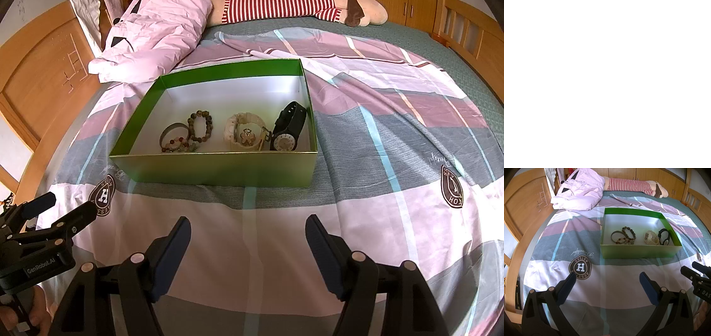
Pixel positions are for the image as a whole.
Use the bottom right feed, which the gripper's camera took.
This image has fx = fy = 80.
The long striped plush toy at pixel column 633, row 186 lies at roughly 66.0cm from the camera.
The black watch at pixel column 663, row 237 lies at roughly 28.1cm from the camera.
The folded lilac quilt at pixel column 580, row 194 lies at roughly 43.4cm from the camera.
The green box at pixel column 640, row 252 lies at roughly 21.8cm from the camera.
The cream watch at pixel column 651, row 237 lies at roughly 25.0cm from the camera.
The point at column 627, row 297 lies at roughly 18.4cm from the camera.
